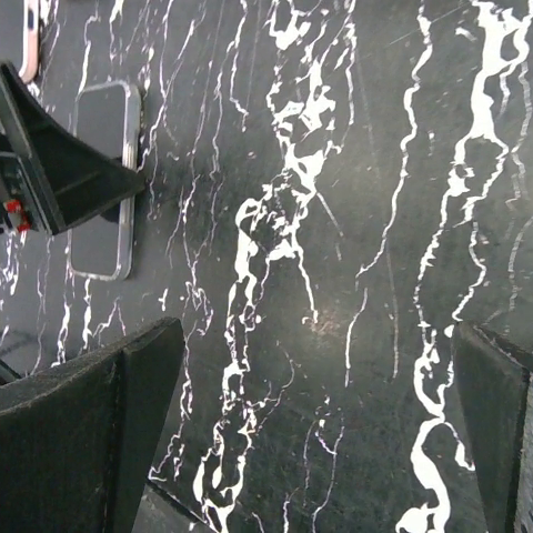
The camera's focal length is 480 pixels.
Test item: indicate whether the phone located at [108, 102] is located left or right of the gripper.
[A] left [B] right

A

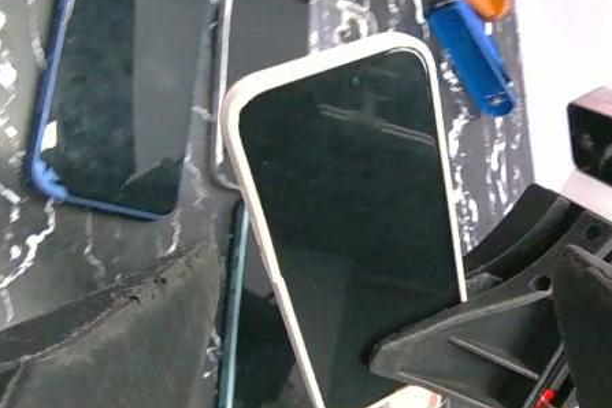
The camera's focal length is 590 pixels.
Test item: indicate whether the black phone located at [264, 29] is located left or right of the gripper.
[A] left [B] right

A

